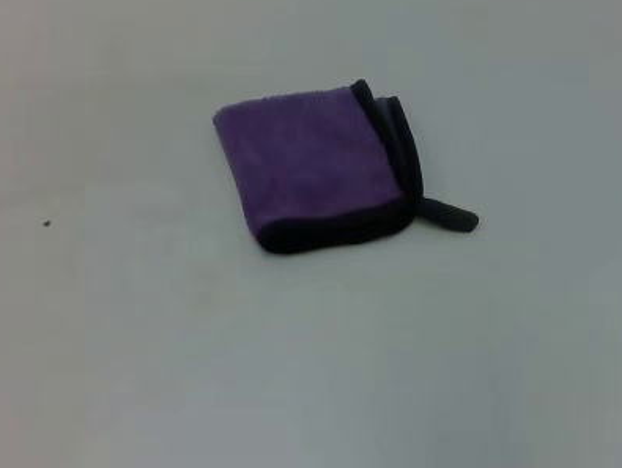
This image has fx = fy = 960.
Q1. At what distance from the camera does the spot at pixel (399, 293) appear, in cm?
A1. Estimated at 55.2 centimeters.

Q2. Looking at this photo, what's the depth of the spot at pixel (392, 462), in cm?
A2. I'd say 49.3 centimeters.

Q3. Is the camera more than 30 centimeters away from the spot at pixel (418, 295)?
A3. yes

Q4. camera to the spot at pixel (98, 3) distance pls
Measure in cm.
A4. I'd say 70.4 centimeters.

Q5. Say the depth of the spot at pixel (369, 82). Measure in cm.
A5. Around 64.9 centimeters.

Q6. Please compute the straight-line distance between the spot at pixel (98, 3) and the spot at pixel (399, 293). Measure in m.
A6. Estimated: 0.320 meters.

